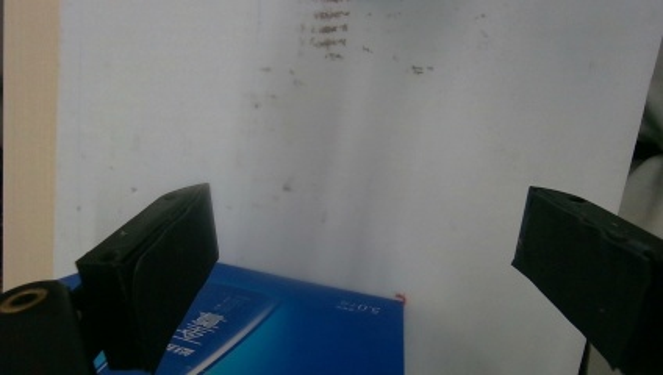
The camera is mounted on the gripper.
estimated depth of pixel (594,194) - 0.252 m.
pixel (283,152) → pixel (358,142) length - 0.065 m.
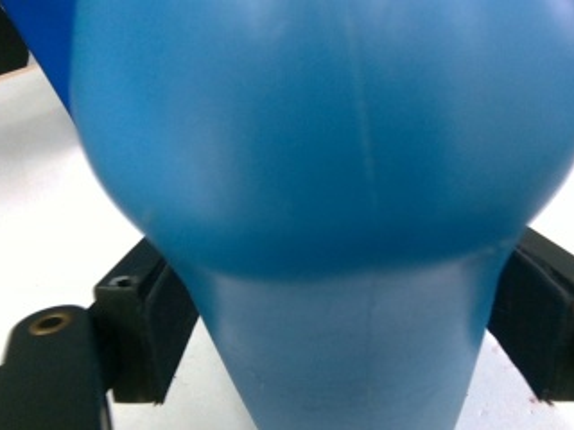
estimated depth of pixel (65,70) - 0.297 m.
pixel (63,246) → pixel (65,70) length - 0.138 m.
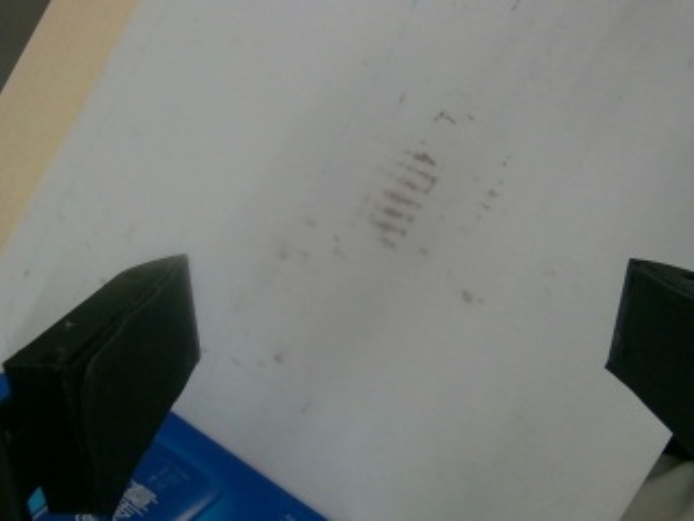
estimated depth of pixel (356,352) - 0.341 m.
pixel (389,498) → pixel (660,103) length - 0.333 m.
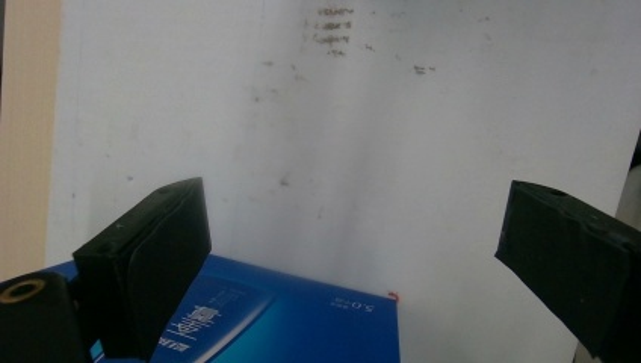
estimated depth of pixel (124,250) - 0.063 m.
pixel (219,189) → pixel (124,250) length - 0.242 m.
